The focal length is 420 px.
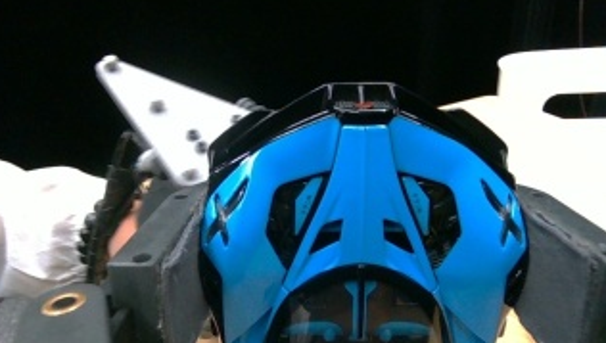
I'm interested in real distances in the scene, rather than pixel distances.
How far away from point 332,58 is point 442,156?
1369 mm

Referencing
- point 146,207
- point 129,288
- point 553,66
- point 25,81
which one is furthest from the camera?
point 25,81

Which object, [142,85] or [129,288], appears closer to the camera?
[129,288]

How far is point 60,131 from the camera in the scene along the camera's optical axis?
45.05 inches

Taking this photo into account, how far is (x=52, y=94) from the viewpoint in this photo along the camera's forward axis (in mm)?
1099

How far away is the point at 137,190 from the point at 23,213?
11.1cm

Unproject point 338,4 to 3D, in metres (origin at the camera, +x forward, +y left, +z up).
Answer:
(1.311, -0.112, 0.523)

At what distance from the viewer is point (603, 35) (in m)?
1.423

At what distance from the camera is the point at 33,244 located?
0.935 feet

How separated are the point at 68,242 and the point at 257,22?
3.526 ft

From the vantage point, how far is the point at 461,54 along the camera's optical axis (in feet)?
5.160

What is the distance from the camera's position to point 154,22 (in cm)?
112.7

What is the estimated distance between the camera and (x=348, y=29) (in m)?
1.360

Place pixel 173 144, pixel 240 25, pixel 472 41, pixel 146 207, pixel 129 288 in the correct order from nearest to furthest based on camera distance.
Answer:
pixel 129 288 < pixel 173 144 < pixel 146 207 < pixel 240 25 < pixel 472 41

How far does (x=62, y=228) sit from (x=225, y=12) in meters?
1.035

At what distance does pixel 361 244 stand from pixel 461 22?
5.369 feet

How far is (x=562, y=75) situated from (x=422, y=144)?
33.4 centimetres

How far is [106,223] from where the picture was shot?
0.816ft

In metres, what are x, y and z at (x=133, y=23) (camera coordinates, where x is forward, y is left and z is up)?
(1.108, 0.443, 0.386)

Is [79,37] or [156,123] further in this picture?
[79,37]

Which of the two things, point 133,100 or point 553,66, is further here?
point 553,66

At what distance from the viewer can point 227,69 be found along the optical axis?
1263 millimetres

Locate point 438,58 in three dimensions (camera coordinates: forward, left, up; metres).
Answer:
(1.544, -0.506, 0.422)
